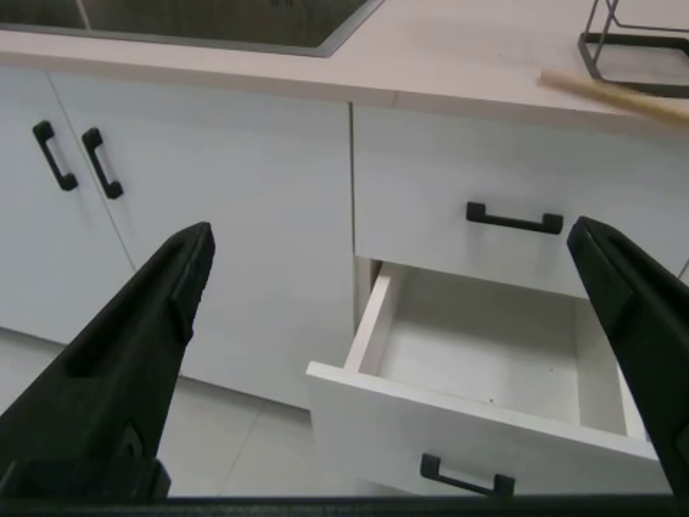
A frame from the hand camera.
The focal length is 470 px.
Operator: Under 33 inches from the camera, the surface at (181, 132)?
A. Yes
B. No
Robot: A. Yes
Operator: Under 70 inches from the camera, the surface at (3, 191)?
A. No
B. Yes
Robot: B. Yes
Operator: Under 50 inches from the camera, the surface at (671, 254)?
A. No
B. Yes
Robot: B. Yes
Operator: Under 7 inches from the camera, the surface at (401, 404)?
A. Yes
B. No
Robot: B. No
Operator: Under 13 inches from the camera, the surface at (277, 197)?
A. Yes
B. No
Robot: B. No
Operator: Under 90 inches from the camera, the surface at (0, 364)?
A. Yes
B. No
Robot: A. Yes
